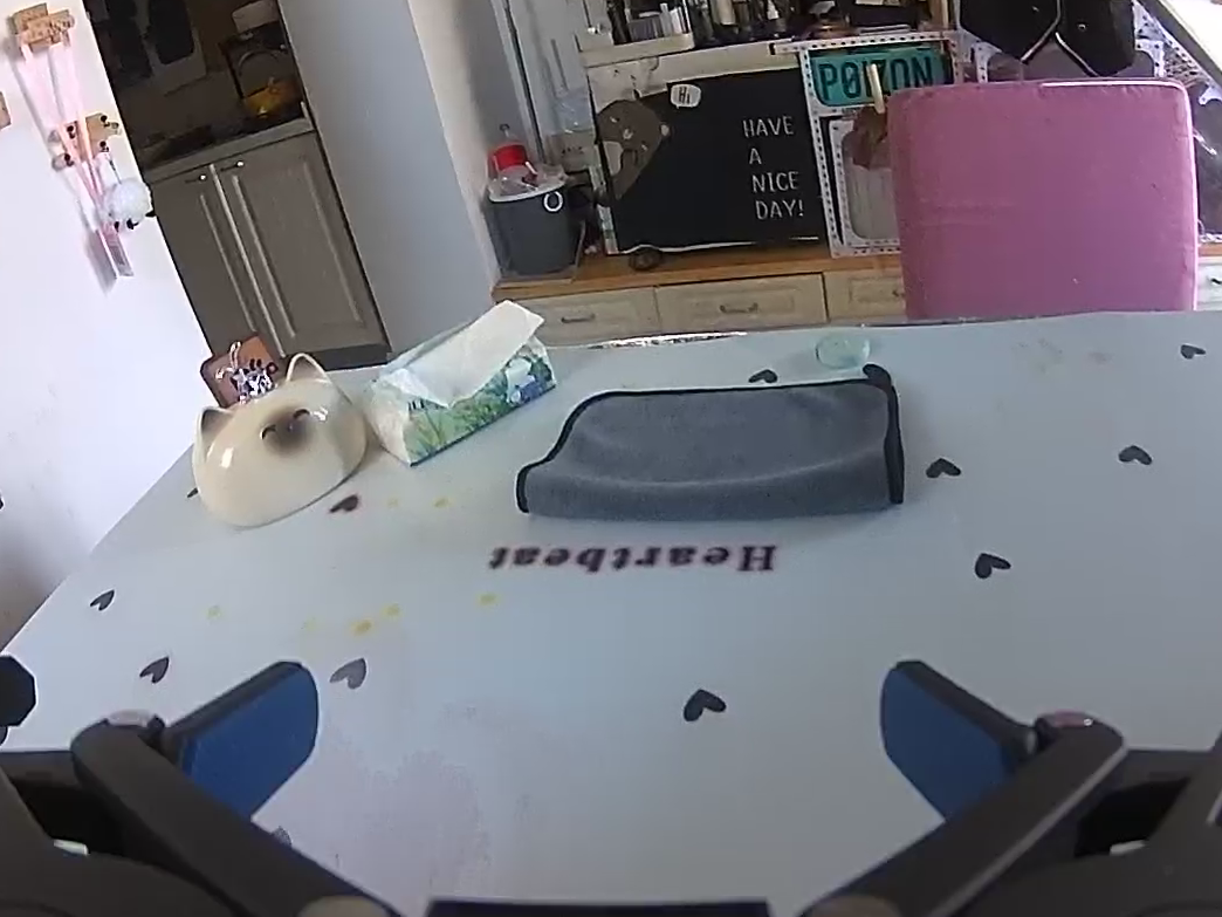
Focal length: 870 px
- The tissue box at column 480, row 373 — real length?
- 17.8 centimeters
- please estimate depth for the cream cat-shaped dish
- 75.4 centimeters
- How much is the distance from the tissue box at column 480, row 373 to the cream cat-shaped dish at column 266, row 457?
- 21.6 centimeters
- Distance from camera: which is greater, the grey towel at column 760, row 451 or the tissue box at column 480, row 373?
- the tissue box
